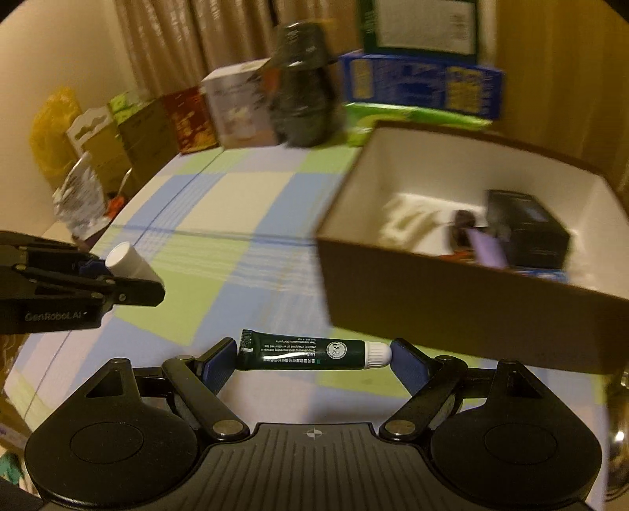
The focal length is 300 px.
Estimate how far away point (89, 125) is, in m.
1.04
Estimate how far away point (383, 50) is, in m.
0.37
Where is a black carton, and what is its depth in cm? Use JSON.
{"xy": [527, 230], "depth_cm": 23.7}
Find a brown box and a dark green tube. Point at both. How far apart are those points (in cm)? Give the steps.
Brown box: at (452, 303), depth: about 19.8 cm
Dark green tube: at (315, 351), depth: about 13.4 cm
Difference across the image: about 10.2 cm
Depth difference = 19.8 - 13.4 = 6.4 cm
Straight-line distance = sqrt(difference across the image^2 + depth difference^2) = sqrt(10.2^2 + 6.4^2) = 12.0 cm
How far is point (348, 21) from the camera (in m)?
0.50
